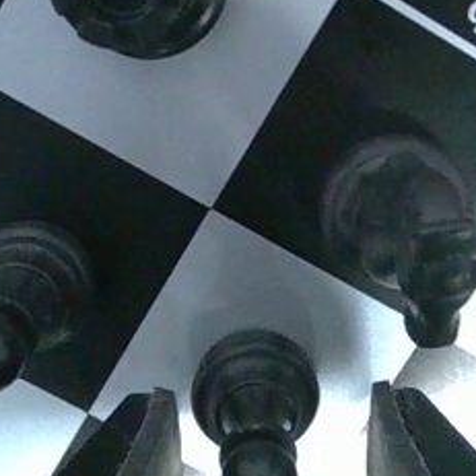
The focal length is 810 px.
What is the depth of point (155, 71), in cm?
9.5
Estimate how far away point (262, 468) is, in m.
0.083
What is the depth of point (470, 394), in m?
0.104
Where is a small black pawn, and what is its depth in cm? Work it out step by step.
Location: (256, 384)
Opposite edges: (200, 426), (308, 426)
Apparent size = 308 - 200 = 108 px
Real size ≈ 1.3 cm
Depth = focal length * real size / apparent size = 810 * 1.3 / 108 = 9.8 cm
